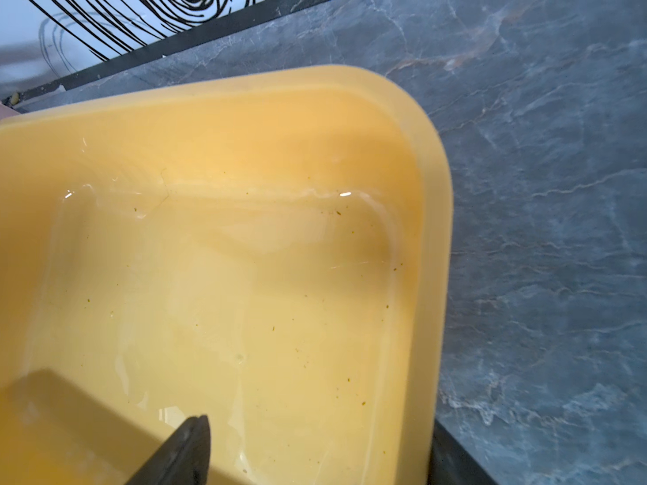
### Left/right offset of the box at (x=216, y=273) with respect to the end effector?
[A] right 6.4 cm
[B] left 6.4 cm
[B] left 6.4 cm

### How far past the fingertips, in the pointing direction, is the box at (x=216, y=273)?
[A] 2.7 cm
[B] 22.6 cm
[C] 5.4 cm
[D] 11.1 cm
[D] 11.1 cm

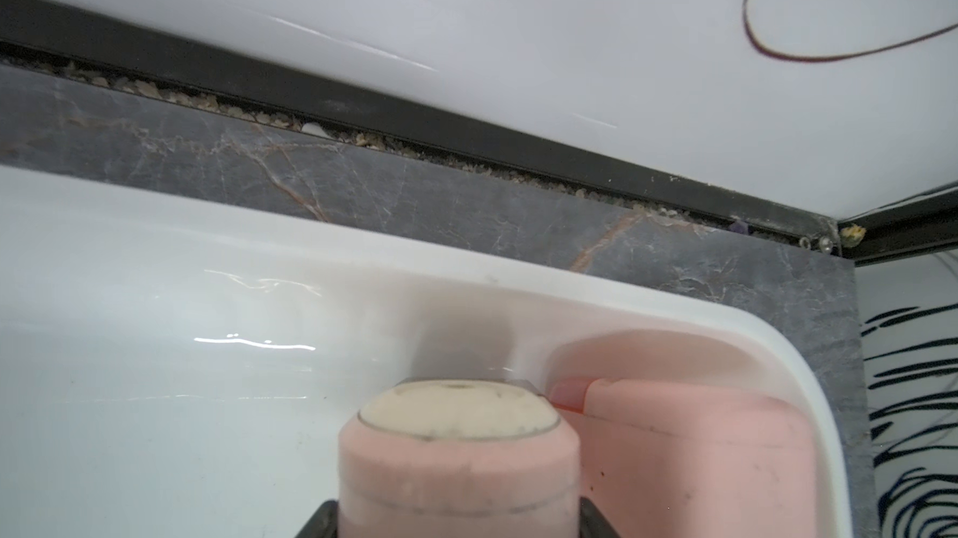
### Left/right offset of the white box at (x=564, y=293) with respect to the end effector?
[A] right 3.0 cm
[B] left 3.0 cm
[A] right 3.0 cm

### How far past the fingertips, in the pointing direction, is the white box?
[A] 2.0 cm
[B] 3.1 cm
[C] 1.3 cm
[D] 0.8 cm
[B] 3.1 cm

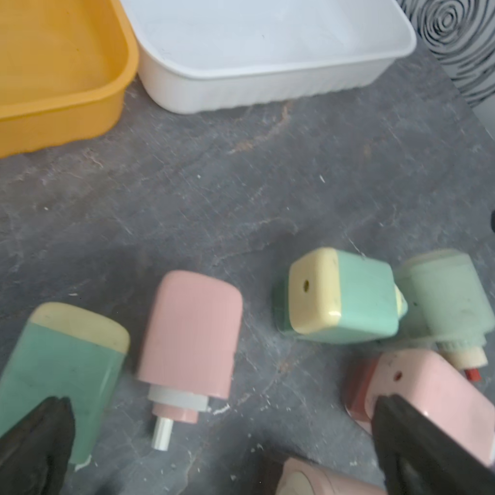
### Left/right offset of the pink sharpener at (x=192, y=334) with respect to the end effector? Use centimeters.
left 1.6 cm

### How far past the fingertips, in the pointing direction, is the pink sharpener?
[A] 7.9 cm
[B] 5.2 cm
[A] 7.9 cm

